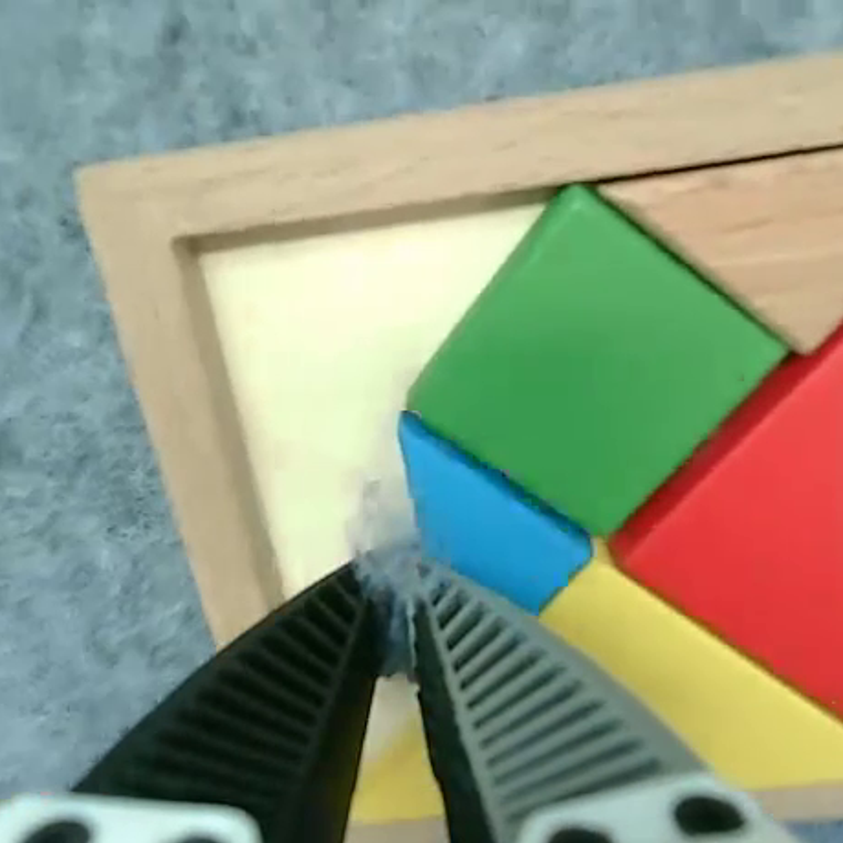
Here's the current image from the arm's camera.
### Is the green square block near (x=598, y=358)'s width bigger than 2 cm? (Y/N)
Y

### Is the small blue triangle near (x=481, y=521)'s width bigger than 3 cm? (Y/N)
N

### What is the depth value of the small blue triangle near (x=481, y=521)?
11.3 cm from the camera.

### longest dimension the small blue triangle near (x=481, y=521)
Estimated 2.7 cm.

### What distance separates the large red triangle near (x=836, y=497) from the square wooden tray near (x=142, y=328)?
About 9.4 cm apart.

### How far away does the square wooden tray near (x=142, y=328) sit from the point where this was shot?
10.6 cm or so.

